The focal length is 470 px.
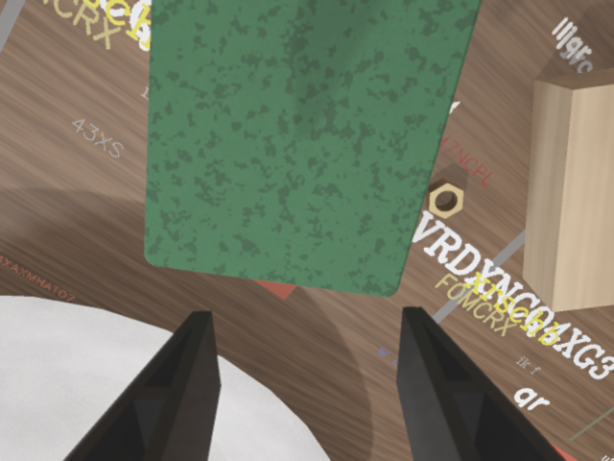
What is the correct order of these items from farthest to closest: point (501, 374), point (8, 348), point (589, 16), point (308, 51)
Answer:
point (501, 374)
point (8, 348)
point (589, 16)
point (308, 51)

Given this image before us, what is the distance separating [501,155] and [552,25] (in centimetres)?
3.5

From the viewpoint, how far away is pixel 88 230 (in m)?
0.145

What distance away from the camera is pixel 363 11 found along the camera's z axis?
0.097m

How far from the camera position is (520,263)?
0.498 ft

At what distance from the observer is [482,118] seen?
132 mm

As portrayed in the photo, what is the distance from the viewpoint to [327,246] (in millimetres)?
119

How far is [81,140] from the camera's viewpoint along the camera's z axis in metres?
0.133

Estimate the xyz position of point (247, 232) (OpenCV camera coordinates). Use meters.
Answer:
(-0.015, 0.001, 0.118)

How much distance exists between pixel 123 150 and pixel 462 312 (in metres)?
0.120

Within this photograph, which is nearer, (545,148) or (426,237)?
(545,148)

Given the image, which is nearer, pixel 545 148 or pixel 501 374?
pixel 545 148

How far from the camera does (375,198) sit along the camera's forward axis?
0.375ft

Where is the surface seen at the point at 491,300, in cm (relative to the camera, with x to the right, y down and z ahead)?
(6.2, 2.3, 15.7)

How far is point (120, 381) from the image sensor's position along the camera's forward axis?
0.540 ft

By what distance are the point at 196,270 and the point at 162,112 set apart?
1.59 inches

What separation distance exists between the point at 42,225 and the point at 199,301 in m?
0.053
